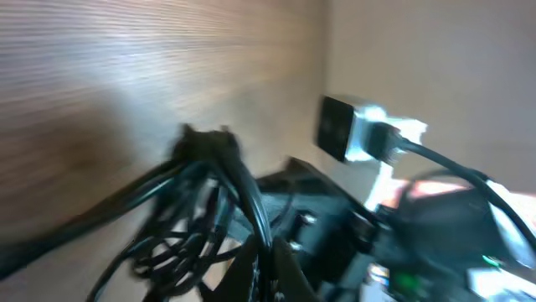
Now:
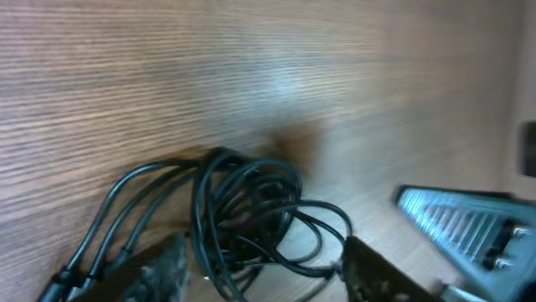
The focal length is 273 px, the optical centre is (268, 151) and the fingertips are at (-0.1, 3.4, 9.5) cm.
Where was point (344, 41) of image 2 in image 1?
[209, 25]
